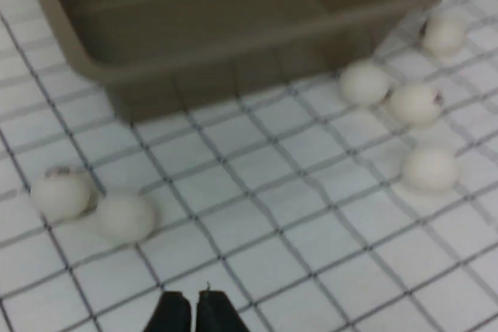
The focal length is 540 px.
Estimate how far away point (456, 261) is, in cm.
39.9
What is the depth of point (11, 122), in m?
0.475
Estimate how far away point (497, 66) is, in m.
0.563
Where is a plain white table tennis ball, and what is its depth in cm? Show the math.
Position in the image: (431, 170)
Edge pixels: (402, 168), (460, 168)
Size in pixels = 460 - 402 = 58 px
Actual size: about 4.5 cm
Depth = focal length * actual size / size in pixels = 540 * 4.5 / 58 = 41.9 cm
